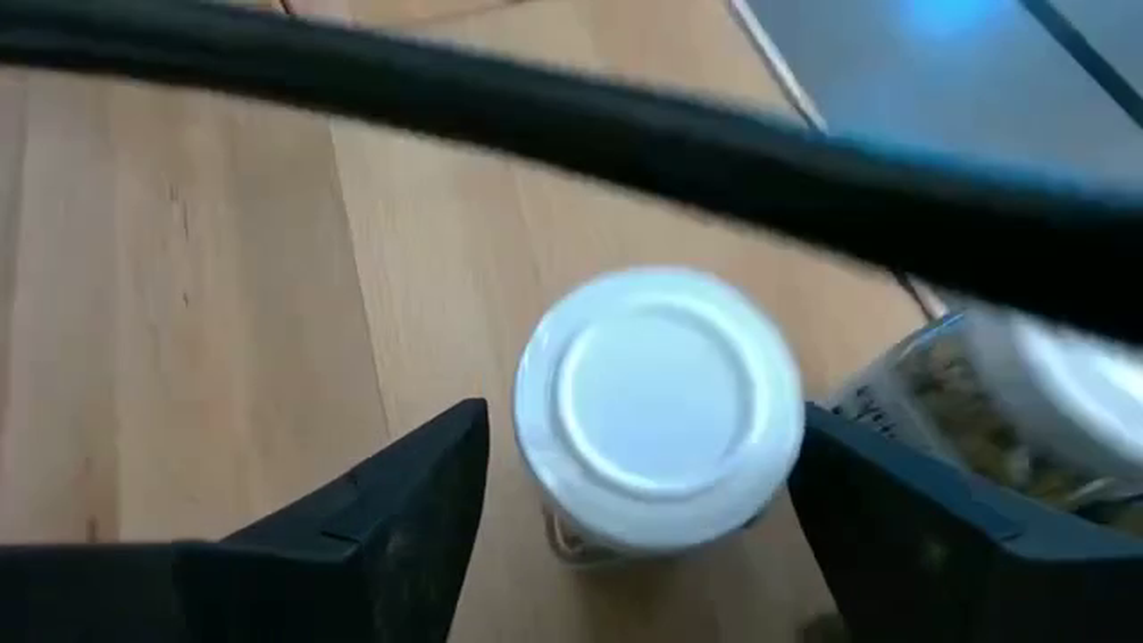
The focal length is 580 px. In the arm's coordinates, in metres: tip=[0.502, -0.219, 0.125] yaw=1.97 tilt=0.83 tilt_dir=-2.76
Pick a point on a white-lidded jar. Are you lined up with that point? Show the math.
White-lidded jar: pixel (659, 409)
Going straight down, the gripper lands at: (637, 423)
Error right in the picture ~ 0.000 m
Error up in the picture ~ -0.004 m
Picture right, in the arm's axes = (cos(yaw), sin(yaw)) = (cos(1.97), sin(1.97)) = (-0.389, 0.921)
Picture up, in the arm's axes = (-sin(yaw), cos(yaw)) = (-0.921, -0.389)
Move = error right * picture right + error up * picture up = 0.000 * (-0.389, 0.921) + (-0.004) * (-0.921, -0.389) = (0.004, 0.002) m
Target = tip + move = (0.502, -0.219) + (0.004, 0.002) = (0.506, -0.217) m
Distance to move = sqrt(0.004**2 + 0.002**2) = 0.004 m
Lined up (within 0.02 m)? 0.004 < 0.02, so yes
